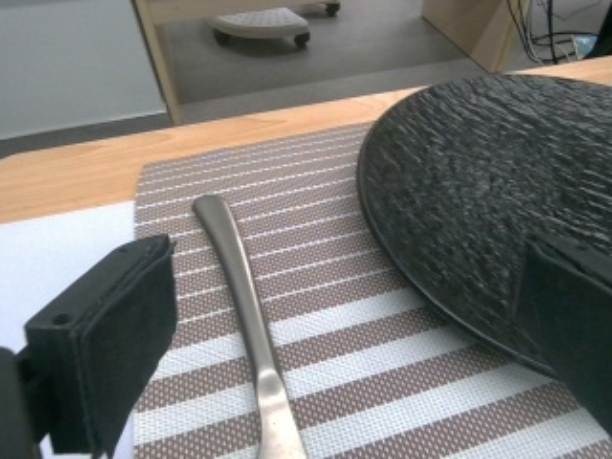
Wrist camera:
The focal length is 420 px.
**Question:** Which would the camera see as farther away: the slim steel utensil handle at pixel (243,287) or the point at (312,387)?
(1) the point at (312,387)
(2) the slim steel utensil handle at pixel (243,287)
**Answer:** (2) the slim steel utensil handle at pixel (243,287)

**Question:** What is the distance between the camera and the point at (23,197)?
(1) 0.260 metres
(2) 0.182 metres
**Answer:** (1) 0.260 metres

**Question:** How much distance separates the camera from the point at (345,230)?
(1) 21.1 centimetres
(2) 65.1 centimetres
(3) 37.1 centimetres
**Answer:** (1) 21.1 centimetres

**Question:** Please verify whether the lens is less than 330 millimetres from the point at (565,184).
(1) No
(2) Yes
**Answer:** (2) Yes

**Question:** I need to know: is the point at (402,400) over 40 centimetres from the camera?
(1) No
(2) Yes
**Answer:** (1) No

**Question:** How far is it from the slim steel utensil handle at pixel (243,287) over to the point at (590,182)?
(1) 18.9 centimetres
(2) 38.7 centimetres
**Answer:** (1) 18.9 centimetres

